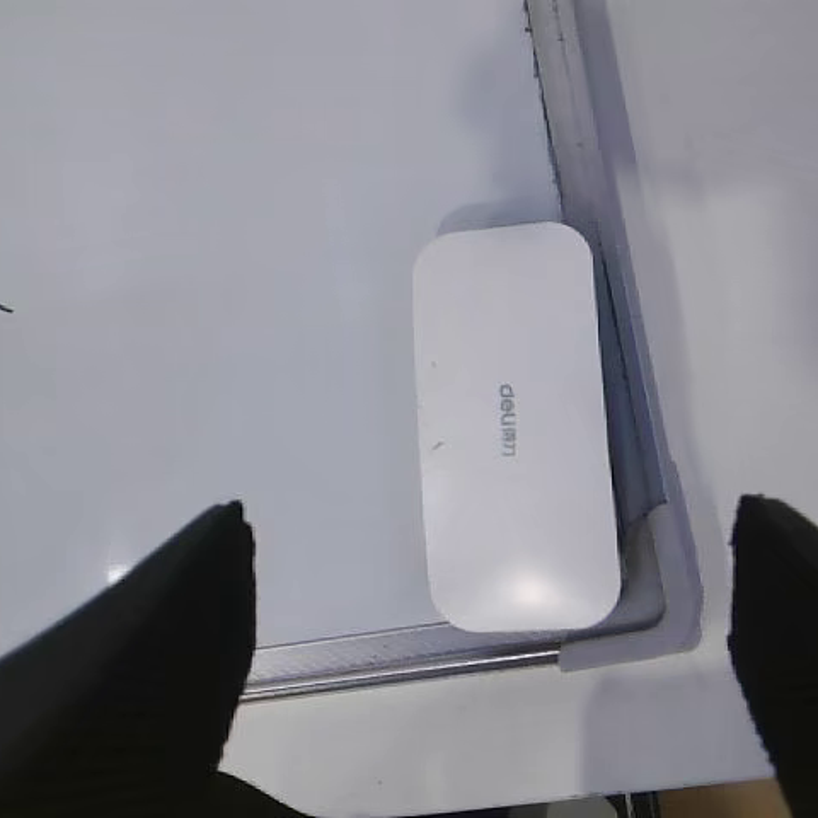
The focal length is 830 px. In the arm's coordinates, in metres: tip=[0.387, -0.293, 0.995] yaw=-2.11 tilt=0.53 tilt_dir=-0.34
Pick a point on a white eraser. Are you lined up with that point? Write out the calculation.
White eraser: at (508, 426)
Spot straight below the gripper: (533, 499)
Gap right in the image ≈ -0.008 m
Gap up in the image ≈ 0.023 m
Image right, in the arm's axes = (cos(yaw), sin(yaw)) = (cos(-2.11), sin(-2.11)) = (-0.513, -0.858)
Image up, in the arm's axes = (-sin(yaw), cos(yaw)) = (0.858, -0.513)
Move = gap right × image right + gap up × image up = -0.008 × (-0.513, -0.858) + 0.023 × (0.858, -0.513) = (0.024, -0.005) m
New position = tip + move = (0.387, -0.293) + (0.024, -0.005) = (0.411, -0.298) m
Distance to move = √(0.024² + (-0.005)²) = 0.025 m
Lined up (within 0.02 m)? 0.025 ≥ 0.02, so no
